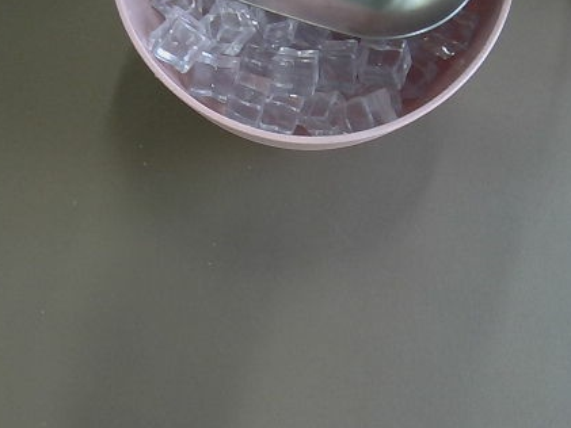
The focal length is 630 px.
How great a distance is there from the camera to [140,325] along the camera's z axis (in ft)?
1.226

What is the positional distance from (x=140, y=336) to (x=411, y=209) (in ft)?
0.597

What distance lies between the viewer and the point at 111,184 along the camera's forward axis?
1.282 ft

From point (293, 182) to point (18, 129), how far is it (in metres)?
0.180

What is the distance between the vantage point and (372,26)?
12.56 inches

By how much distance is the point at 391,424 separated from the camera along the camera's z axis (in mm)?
363

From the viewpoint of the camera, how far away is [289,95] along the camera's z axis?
0.344 metres

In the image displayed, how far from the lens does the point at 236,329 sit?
14.71 inches

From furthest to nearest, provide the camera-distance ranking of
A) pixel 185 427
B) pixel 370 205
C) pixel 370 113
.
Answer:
1. pixel 370 205
2. pixel 185 427
3. pixel 370 113

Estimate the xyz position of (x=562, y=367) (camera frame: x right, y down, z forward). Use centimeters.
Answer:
(16.1, 9.0, 37.0)

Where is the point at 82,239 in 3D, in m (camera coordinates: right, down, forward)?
(-0.126, 0.016, 0.384)

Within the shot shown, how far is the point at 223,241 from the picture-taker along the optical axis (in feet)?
1.259

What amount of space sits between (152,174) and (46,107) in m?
0.083

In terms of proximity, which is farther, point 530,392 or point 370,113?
point 530,392

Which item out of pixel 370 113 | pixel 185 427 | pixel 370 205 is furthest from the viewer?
pixel 370 205

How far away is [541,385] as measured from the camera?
368mm

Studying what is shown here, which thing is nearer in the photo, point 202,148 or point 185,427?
point 185,427

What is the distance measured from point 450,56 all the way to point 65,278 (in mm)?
259

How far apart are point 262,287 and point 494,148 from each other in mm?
168

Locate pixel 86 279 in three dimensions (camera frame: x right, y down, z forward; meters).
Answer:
(-0.122, 0.040, 0.379)

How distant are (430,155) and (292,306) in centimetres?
12.8

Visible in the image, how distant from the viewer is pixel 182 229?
38.5cm

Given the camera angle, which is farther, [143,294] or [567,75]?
[567,75]
